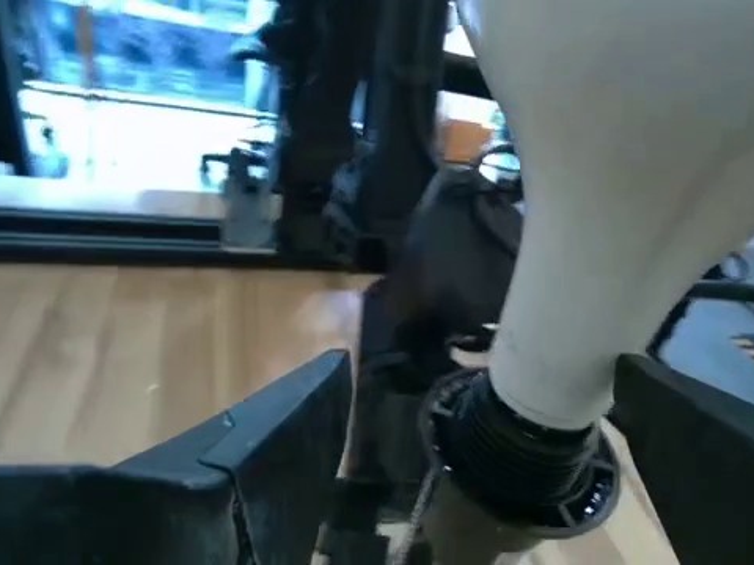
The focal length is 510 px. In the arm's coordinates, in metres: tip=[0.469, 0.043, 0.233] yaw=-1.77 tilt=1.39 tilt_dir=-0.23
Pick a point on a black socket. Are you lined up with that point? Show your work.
Black socket: pixel (522, 457)
Spot straight below the gripper: (437, 486)
Error right in the image ~ 0.018 m
Error up in the image ~ -0.002 m
Image right, in the arm's axes = (cos(yaw), sin(yaw)) = (cos(-1.77), sin(-1.77)) = (-0.198, -0.980)
Image up, in the arm's axes = (-sin(yaw), cos(yaw)) = (0.980, -0.198)
Move = error right * image right + error up * image up = 0.018 * (-0.198, -0.980) + (-0.002) * (0.980, -0.198) = (-0.006, -0.017) m
New position = tip + move = (0.469, 0.043) + (-0.006, -0.017) = (0.463, 0.026) m
Distance to move = sqrt((-0.006)**2 + (-0.017)**2) = 0.018 m
Lined up (within 0.02 m)? 0.018 < 0.02, so yes
